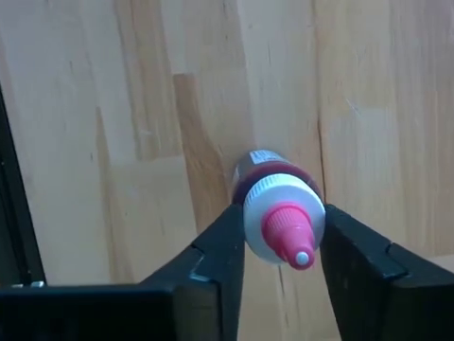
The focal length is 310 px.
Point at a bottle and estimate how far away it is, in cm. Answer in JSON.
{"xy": [275, 190], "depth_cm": 9.6}
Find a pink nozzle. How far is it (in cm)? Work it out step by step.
Pixel: (288, 235)
Opposite edges: (263, 236), (313, 236)
Apparent span = 313 - 263 = 50 px
Real span ≈ 1.5 cm
Distance from the camera = focal length × real span / apparent span = 310 × 1.5 / 50 = 9.3 cm
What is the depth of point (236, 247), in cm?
7.8
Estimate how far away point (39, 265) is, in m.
0.18
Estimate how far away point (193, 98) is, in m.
0.18
